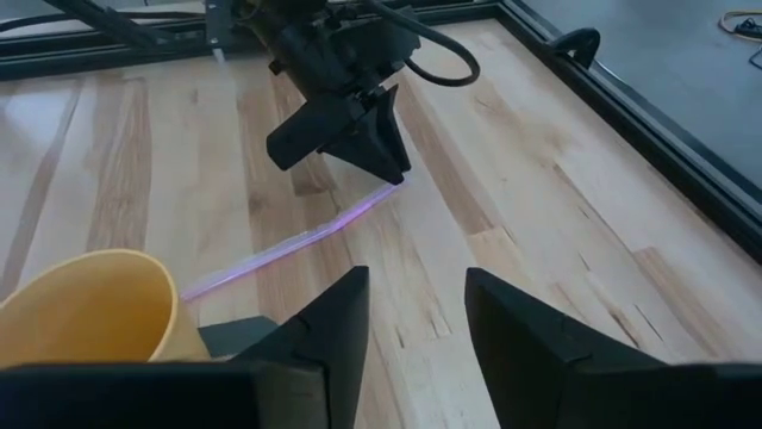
Q: Would the hand remain short of the thin translucent pink utensil near (x=292, y=242) following a 4 inches forward move along its axis? True or false?
A: true
Q: Do I correct left or right to get aligned with the thin translucent pink utensil near (x=292, y=242)? Tell me briefly.
A: Going by the photo, left.
